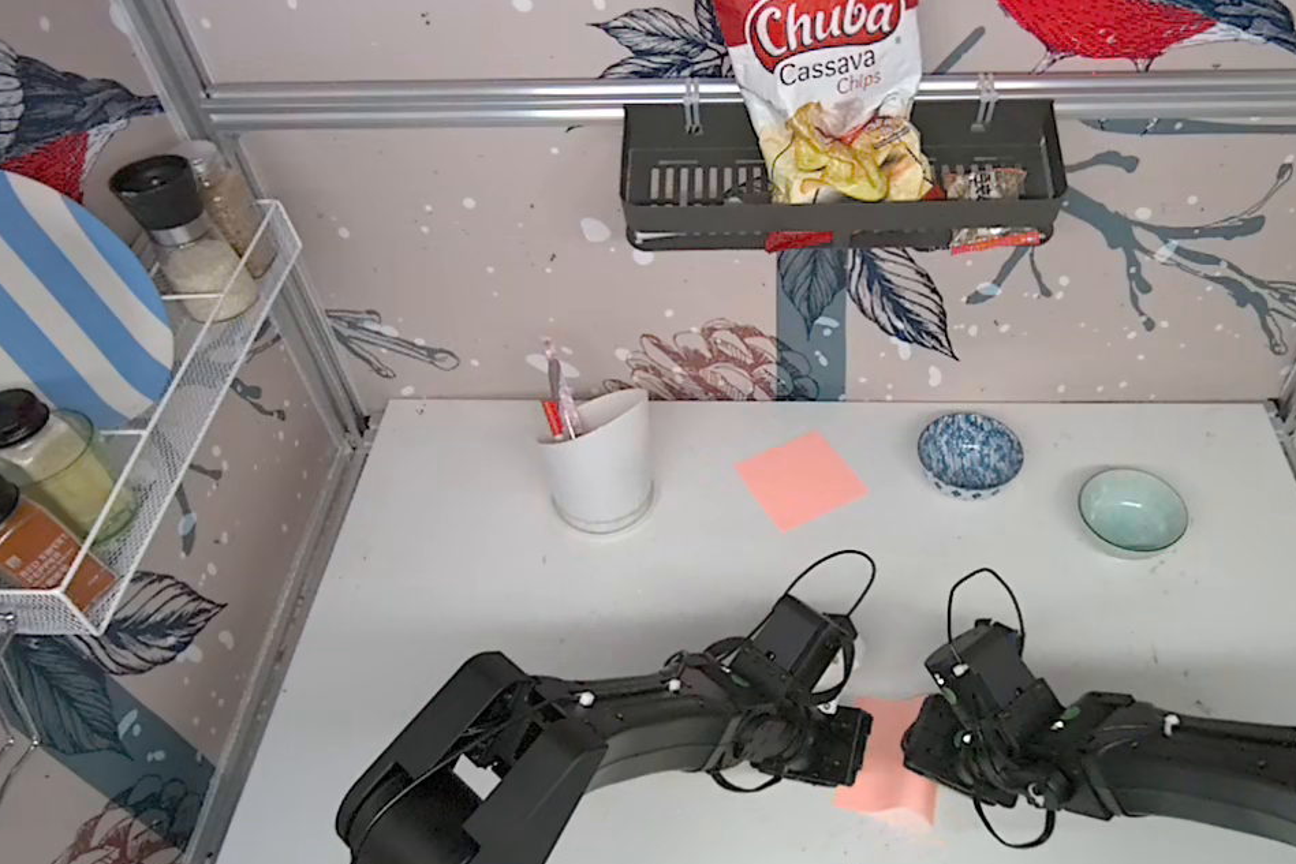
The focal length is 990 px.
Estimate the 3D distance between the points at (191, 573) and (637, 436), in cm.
45.6
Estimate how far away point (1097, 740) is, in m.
0.657
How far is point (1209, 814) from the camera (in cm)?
58.3
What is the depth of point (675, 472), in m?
1.159
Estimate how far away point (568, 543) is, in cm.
111.0
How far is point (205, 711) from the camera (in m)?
0.996
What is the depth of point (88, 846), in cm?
82.2
